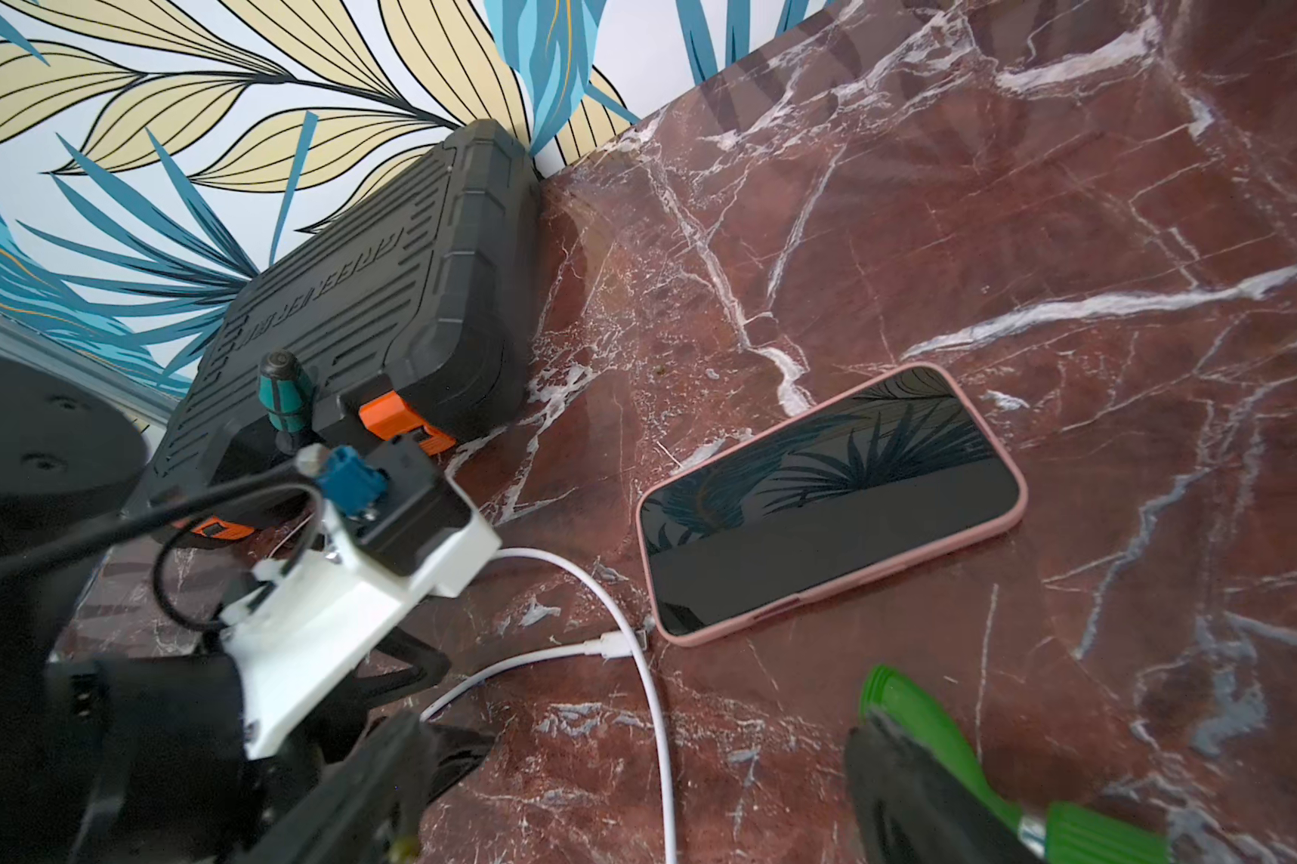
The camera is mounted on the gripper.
Estimate the pink-edged phone's real width, not how big it looks in the image. Measure in centimetres.
Answer: approximately 7.5 cm
What would the pink-edged phone measure tip to tip? Measure in centimetres.
Answer: approximately 15.0 cm
